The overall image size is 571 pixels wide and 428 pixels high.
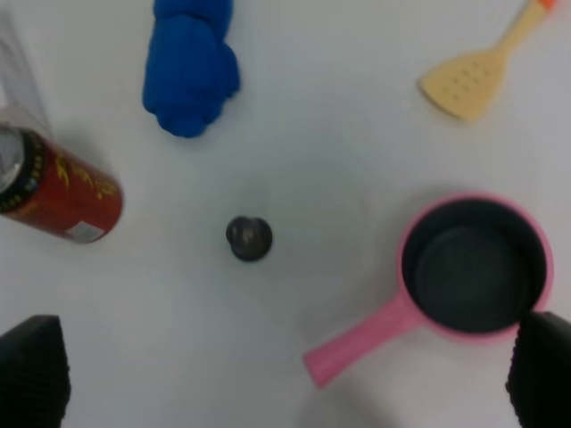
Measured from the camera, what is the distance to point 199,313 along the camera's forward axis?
0.423m

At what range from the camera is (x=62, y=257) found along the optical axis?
0.474 meters

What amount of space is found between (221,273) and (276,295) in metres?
0.049

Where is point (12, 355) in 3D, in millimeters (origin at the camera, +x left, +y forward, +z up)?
(47, 94, -24)

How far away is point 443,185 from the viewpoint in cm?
40.3

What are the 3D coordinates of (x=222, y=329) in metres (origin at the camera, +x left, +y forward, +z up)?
(0.049, 0.413, -0.087)

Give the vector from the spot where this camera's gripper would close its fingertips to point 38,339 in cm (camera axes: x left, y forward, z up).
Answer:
(4.9, -1.8, 0.7)

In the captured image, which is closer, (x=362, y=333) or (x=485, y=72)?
(x=362, y=333)

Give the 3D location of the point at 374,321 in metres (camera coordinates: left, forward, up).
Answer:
(-0.052, 0.326, -0.064)

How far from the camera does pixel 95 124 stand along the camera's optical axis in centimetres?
51.2

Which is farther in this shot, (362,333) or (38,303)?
(38,303)

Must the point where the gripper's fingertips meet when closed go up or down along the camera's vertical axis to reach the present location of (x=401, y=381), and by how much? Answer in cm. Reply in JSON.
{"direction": "down", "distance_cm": 8.2}

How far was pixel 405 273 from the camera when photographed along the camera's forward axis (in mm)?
346

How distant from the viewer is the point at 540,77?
1.346ft

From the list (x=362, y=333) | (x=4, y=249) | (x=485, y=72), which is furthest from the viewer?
(x=4, y=249)

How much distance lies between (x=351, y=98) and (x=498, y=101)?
11.2cm

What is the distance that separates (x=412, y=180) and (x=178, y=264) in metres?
0.197

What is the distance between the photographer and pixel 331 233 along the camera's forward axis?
415mm

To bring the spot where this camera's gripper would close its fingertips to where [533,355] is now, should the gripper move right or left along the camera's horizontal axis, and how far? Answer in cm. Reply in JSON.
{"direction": "right", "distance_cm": 4.8}

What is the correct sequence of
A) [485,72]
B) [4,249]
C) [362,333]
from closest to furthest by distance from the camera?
[362,333], [485,72], [4,249]

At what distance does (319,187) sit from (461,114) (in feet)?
0.393

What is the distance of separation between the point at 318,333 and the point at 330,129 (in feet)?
0.536

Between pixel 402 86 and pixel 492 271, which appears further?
pixel 402 86

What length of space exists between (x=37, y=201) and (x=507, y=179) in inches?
12.97

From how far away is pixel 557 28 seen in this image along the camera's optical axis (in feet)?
1.375

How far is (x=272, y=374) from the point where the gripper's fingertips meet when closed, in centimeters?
28.6

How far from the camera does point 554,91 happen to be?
15.91 inches
